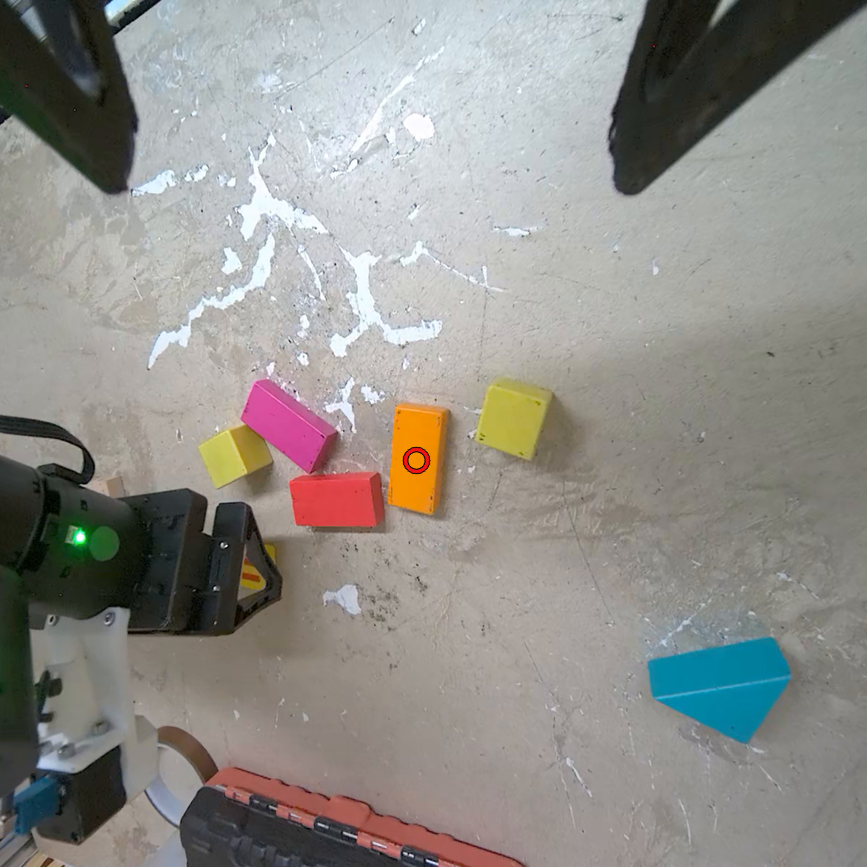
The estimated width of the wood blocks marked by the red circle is 3.1 centimetres.
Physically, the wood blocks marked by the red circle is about 5.9 centimetres in length.
